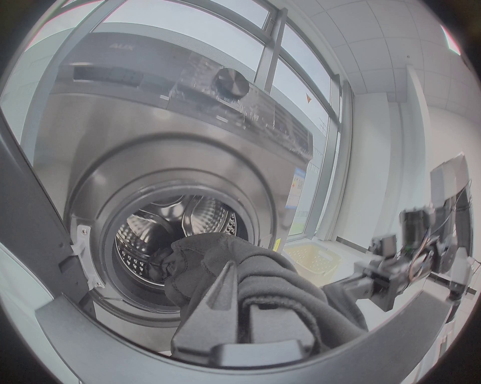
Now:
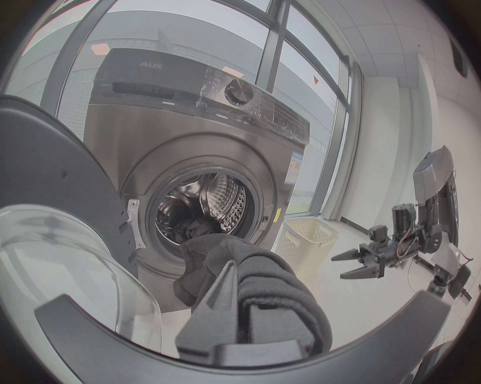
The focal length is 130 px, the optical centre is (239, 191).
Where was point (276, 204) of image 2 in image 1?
[274, 234]
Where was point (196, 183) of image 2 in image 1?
[179, 204]
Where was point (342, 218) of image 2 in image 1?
[337, 238]
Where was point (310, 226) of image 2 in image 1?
[308, 251]
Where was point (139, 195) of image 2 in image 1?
[89, 219]
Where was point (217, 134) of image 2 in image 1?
[198, 138]
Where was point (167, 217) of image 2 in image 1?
[144, 243]
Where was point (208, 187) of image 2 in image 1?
[192, 210]
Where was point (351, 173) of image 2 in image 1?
[345, 191]
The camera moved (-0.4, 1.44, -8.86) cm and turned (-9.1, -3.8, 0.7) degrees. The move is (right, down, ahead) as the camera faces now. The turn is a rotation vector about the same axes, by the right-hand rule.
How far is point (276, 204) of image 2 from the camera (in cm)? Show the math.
Match in image 1: (274, 234)
Lens distortion: small
With the camera's turn undone = (274, 234) rotated by (9.1, 3.8, -0.7) degrees = (282, 212)
Disparity in y = 212 - 204 = 8 px, too small to triangulate
Depth ~ 43.1 cm
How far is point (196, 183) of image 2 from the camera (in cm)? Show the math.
Match in image 1: (179, 204)
Lens distortion: small
With the camera's turn undone = (179, 204) rotated by (9.1, 3.8, -0.7) degrees = (189, 184)
Disparity in x = 189 - 196 = -7 px, too small to triangulate
Depth ~ 55.3 cm
